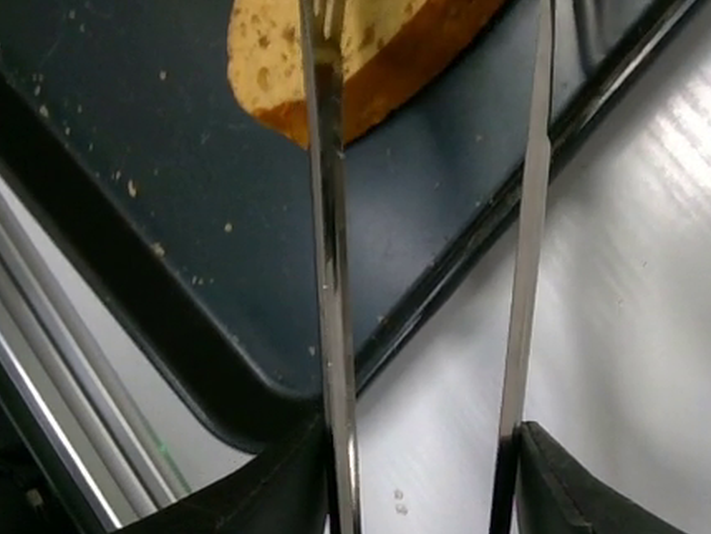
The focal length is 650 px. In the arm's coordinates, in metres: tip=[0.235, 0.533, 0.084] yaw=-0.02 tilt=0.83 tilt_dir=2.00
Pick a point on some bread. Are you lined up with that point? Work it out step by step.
Bread: pixel (416, 10)
Where the gripper would land if lowered vertically: (505, 390)
Error right in the image ≈ -0.015 m
Error up in the image ≈ 0.102 m
Image right, in the arm's axes = (cos(yaw), sin(yaw)) = (cos(-0.02), sin(-0.02)) = (1.000, -0.020)
Image up, in the arm's axes = (-sin(yaw), cos(yaw)) = (0.020, 1.000)
Move = error right * image right + error up * image up = -0.015 * (1.000, -0.020) + 0.102 * (0.020, 1.000) = (-0.013, 0.102) m
Goal = tip + move = (0.235, 0.533) + (-0.013, 0.102) = (0.222, 0.635) m
Length of the move = sqrt((-0.013)^2 + 0.102^2) = 0.103 m
Lined up (within 0.02 m)? 0.103 >= 0.02, so no
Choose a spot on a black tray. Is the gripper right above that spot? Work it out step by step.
Black tray: pixel (80, 65)
Where the gripper would land if lowered vertically: (505, 390)
Error right in the image ≈ -0.176 m
Error up in the image ≈ 0.114 m
Image right, in the arm's axes = (cos(yaw), sin(yaw)) = (cos(-0.02), sin(-0.02)) = (1.000, -0.020)
Image up, in the arm's axes = (-sin(yaw), cos(yaw)) = (0.020, 1.000)
Move = error right * image right + error up * image up = -0.176 * (1.000, -0.020) + 0.114 * (0.020, 1.000) = (-0.174, 0.118) m
Goal = tip + move = (0.235, 0.533) + (-0.174, 0.118) = (0.061, 0.651) m
Length of the move = sqrt((-0.174)^2 + 0.118^2) = 0.210 m
Lined up (within 0.02 m)? 0.210 >= 0.02, so no
